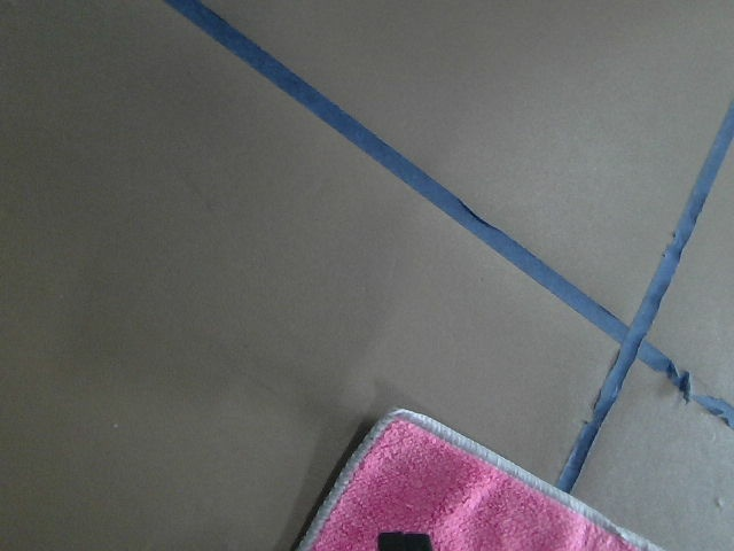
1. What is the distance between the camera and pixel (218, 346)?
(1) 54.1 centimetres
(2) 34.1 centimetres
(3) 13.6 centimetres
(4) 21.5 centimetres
4
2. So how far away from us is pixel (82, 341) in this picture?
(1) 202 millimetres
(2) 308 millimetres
1
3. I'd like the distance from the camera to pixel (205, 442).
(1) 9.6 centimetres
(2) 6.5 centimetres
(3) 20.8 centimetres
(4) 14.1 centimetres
3
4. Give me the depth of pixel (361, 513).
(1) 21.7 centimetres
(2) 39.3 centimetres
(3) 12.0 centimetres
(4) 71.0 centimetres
1
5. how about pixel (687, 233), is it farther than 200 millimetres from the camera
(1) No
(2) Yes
2
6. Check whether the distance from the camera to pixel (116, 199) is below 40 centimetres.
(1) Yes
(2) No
1
